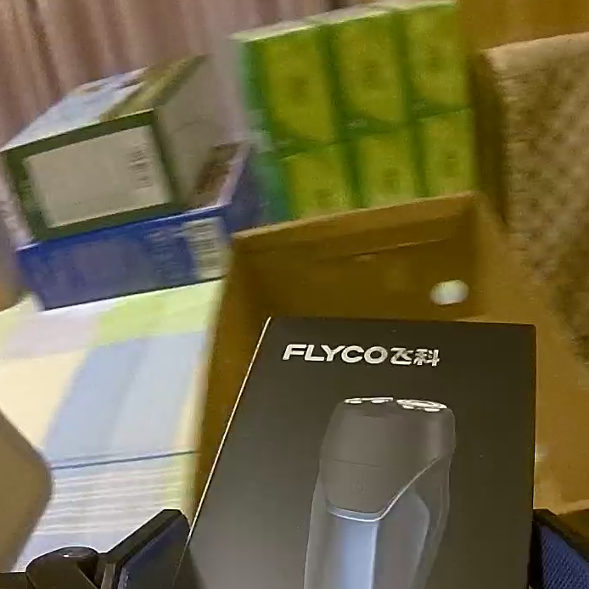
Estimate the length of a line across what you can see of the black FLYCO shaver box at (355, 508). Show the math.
Real size ≈ 6.9 cm
Edge pixels: (202, 501), (529, 518)
Size in the image = √((529 − 202)² + (518 − 501)²) = 327 px
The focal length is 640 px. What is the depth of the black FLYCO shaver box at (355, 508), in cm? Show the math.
Depth = focal length × real size ÷ size in the image = 640 × 6.9 ÷ 327 = 13.5 cm
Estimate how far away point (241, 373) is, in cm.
45.5
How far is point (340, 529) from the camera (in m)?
0.12
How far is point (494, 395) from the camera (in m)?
0.14
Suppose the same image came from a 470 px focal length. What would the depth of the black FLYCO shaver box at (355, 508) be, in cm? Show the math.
Depth = focal length × real size ÷ size in the image = 470 × 6.9 ÷ 327 = 9.9 cm
